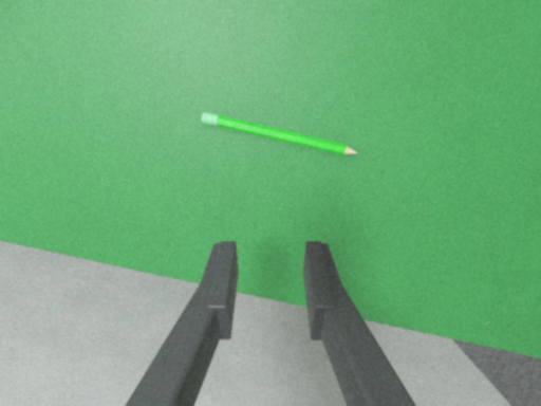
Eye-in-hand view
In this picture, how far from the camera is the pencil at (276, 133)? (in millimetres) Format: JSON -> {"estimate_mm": 238}
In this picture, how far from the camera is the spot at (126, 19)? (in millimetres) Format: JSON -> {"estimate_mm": 224}
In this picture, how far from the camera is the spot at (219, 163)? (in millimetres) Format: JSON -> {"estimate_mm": 250}
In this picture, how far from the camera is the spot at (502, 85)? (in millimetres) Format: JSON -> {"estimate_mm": 241}
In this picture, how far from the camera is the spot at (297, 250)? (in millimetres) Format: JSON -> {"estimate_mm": 270}
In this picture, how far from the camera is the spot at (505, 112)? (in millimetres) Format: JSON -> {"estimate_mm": 246}
